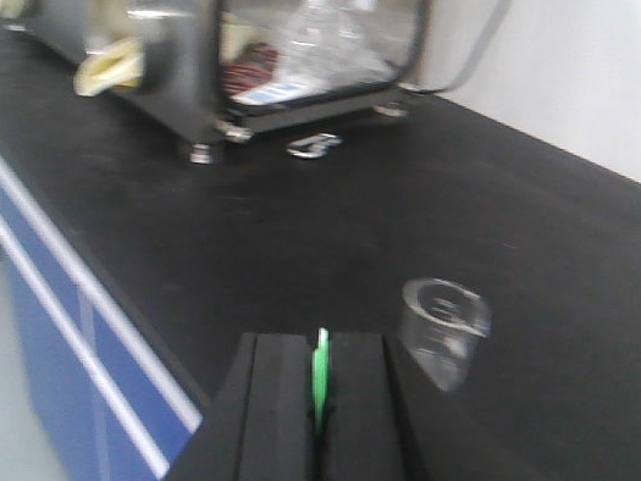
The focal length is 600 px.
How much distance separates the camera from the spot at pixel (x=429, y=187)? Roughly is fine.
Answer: Maybe 80 cm.
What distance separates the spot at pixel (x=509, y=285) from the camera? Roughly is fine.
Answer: It's about 63 cm away.
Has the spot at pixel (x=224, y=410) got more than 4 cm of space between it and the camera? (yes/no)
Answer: yes
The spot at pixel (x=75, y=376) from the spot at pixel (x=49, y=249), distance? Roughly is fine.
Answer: Looks like 21 cm.
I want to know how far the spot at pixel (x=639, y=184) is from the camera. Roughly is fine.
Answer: Around 88 cm.
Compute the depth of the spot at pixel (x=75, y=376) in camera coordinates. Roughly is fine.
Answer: It's 89 cm away.
